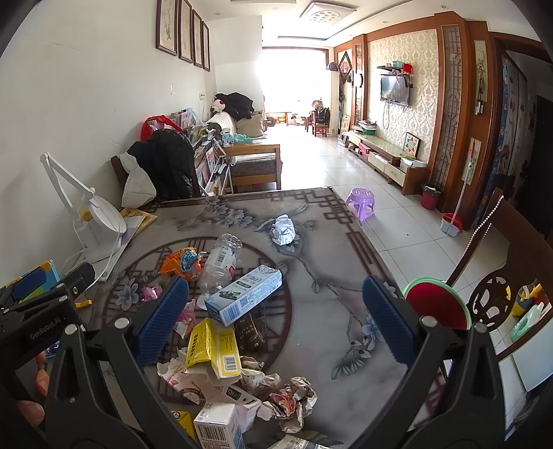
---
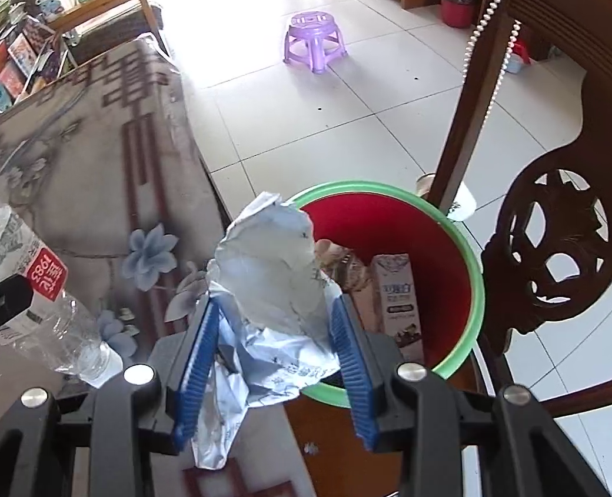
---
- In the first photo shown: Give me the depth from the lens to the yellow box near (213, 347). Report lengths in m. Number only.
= 0.24
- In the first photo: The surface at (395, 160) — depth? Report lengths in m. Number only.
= 2.36
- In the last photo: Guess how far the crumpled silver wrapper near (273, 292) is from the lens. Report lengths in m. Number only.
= 0.11
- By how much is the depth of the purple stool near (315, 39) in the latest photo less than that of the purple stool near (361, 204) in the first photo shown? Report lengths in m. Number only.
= 0.31
